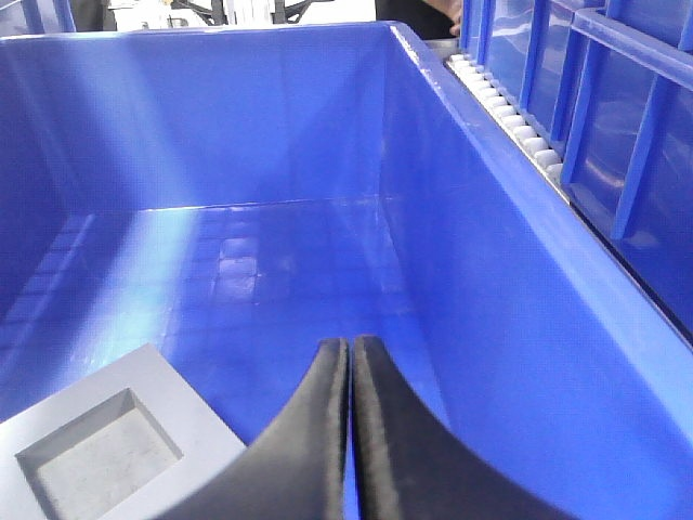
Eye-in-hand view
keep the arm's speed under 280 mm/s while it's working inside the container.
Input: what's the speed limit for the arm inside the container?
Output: the arm has to stay under 280 mm/s.
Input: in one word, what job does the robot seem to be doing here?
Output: picking
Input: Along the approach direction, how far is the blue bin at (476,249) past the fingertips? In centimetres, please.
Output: About 14.1 centimetres
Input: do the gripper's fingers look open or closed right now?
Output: closed, or very nearly
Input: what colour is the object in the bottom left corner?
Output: it's a light grey or whitish colour.
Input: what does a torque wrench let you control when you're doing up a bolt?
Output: how tight it gets
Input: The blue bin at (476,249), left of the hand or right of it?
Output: Right
